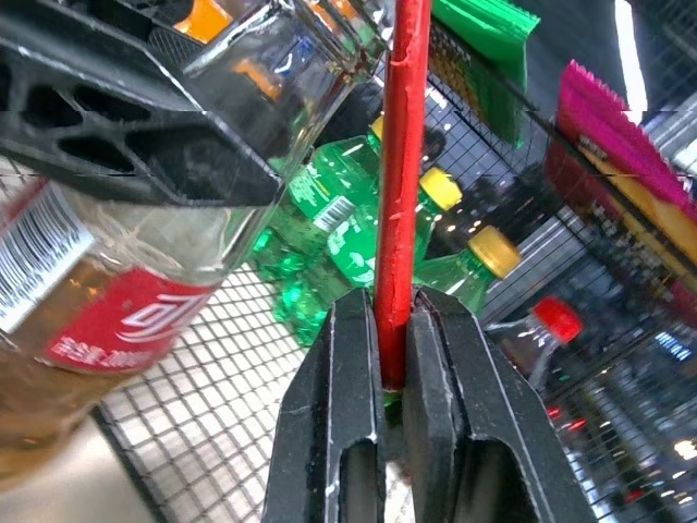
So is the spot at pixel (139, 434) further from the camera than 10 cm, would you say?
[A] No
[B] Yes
B
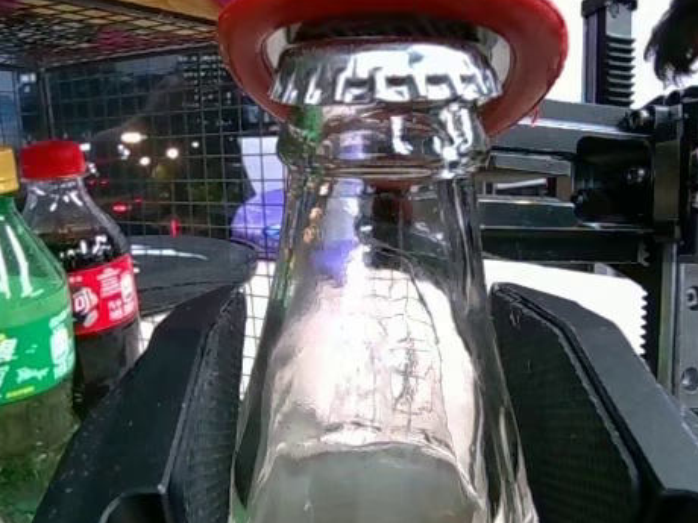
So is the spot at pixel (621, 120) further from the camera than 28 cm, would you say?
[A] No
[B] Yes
A
